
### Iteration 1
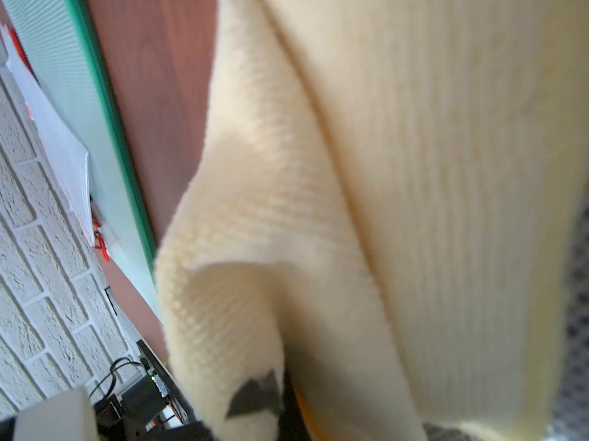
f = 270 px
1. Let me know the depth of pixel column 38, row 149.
Approximately 48.1 centimetres.
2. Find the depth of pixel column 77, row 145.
Its depth is about 25.0 centimetres.
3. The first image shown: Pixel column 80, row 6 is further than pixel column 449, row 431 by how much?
by 4.4 centimetres

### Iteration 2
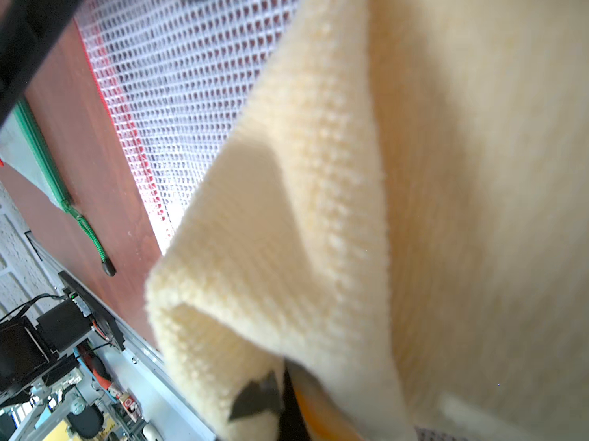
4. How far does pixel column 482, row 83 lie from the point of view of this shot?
The depth is 4.8 centimetres.
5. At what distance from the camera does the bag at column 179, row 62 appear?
8.1 centimetres or so.
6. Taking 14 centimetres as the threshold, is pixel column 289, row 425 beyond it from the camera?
No
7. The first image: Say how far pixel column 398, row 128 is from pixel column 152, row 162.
Around 14.7 centimetres, point to point.
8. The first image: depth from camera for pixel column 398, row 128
Depth: 5.2 centimetres.
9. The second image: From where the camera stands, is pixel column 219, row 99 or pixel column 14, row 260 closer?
Pixel column 219, row 99.
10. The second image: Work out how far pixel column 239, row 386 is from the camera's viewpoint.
Maybe 6.3 centimetres.
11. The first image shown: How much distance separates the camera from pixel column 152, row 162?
I'd say 15.3 centimetres.
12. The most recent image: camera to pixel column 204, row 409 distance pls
The camera is 6.2 centimetres from pixel column 204, row 409.
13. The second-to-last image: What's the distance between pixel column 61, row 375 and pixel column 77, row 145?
Roughly 63.1 centimetres in a straight line.
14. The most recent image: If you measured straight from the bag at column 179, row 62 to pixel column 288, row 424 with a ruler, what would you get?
Close to 10.1 centimetres.
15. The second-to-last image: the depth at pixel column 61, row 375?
I'd say 58.6 centimetres.
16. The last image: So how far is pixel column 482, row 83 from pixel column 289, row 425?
Just about 7.7 centimetres.
